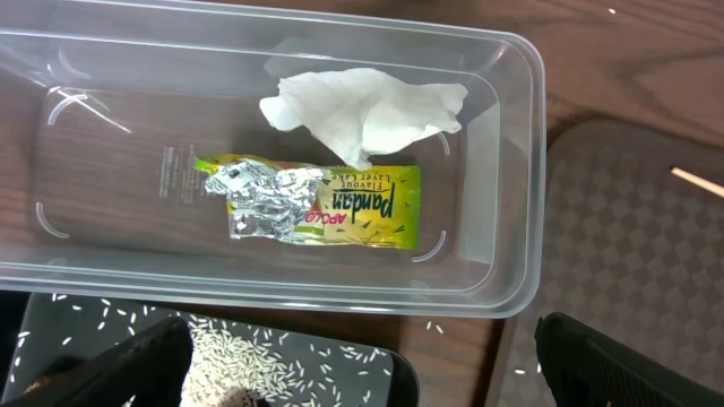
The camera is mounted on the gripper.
(1) How far from the camera would you say the spot at pixel (x=541, y=41) is?
Solution: Approximately 276 millimetres
(2) Straight-line distance, the spot at pixel (x=609, y=234) to the spot at pixel (x=541, y=41)?
Solution: Approximately 152 millimetres
(3) Determine whether the spot at pixel (x=55, y=22) is positioned at a distance of less than 100 millimetres from the camera. Yes or no?
Solution: No
(4) Compute the depth of the spot at pixel (x=609, y=234) in camera coordinates.
Solution: Approximately 264 millimetres
(5) Give me the depth of the spot at pixel (x=175, y=387).
Solution: Approximately 88 millimetres
(6) How far away from the viewer does the spot at pixel (x=677, y=340) sit?
Solution: Approximately 260 millimetres
(7) Depth of the spot at pixel (x=29, y=348) from the viewer?
Solution: Approximately 242 millimetres
